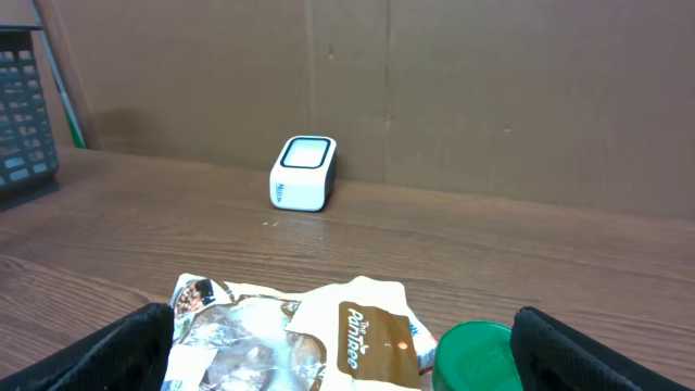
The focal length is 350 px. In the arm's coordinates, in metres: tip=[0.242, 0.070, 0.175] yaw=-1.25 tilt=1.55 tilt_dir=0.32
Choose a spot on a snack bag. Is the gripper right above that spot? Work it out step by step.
Snack bag: at (337, 337)
Where the gripper would land: below the image
Error right in the image ≈ -0.008 m
Error up in the image ≈ 0.130 m
Image right, in the arm's axes = (cos(yaw), sin(yaw)) = (cos(-1.25), sin(-1.25)) = (0.315, -0.949)
Image up, in the arm's axes = (-sin(yaw), cos(yaw)) = (0.949, 0.315)
Move = error right × image right + error up × image up = -0.008 × (0.315, -0.949) + 0.130 × (0.949, 0.315) = (0.121, 0.049) m
Target = tip + move = (0.242, 0.070) + (0.121, 0.049) = (0.363, 0.119) m
Distance to move = √(0.121² + 0.049²) = 0.131 m
Lined up (within 0.02 m)? 0.131 ≥ 0.02, so no
